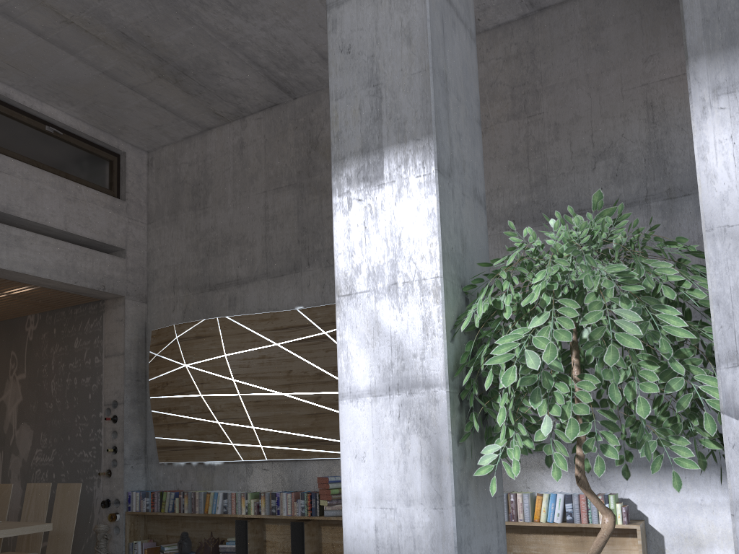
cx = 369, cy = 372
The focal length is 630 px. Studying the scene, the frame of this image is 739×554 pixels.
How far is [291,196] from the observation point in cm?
665

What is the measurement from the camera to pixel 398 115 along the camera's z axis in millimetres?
2145

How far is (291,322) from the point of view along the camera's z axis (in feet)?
21.1

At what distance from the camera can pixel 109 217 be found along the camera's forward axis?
23.7ft

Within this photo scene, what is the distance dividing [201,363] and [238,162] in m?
2.30

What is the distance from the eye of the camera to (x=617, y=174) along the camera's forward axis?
5.07m

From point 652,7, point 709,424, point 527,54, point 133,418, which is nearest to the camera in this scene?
point 709,424

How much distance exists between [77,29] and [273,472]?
441cm

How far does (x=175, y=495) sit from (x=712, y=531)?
5.08 m

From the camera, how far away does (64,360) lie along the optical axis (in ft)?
25.4

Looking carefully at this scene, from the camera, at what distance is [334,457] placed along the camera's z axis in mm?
6092

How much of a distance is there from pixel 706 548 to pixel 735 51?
3874mm

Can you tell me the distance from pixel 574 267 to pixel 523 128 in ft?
13.2

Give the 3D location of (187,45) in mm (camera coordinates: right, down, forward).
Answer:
(-1662, -2986, 5771)

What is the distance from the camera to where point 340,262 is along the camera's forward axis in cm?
221

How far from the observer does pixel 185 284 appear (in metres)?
7.30

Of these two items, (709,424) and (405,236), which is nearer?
(709,424)

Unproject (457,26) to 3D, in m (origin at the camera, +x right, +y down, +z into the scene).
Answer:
(0.33, -1.30, 2.37)

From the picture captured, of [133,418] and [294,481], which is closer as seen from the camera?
[294,481]

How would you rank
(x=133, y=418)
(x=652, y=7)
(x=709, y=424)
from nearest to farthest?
(x=709, y=424)
(x=652, y=7)
(x=133, y=418)

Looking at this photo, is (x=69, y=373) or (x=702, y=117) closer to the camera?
(x=702, y=117)

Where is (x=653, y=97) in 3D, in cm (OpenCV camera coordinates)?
(224, -216, 498)

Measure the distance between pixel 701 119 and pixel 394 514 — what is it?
4.70ft
